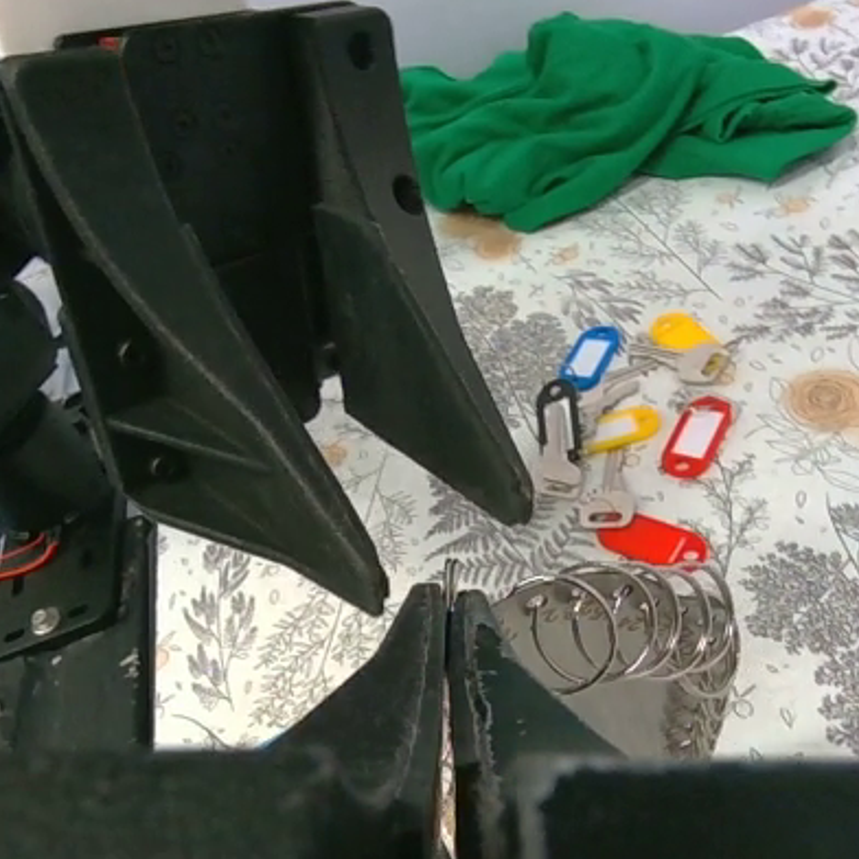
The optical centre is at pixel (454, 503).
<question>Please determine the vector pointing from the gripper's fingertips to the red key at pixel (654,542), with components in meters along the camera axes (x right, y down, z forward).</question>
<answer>[0.085, -0.002, 0.214]</answer>
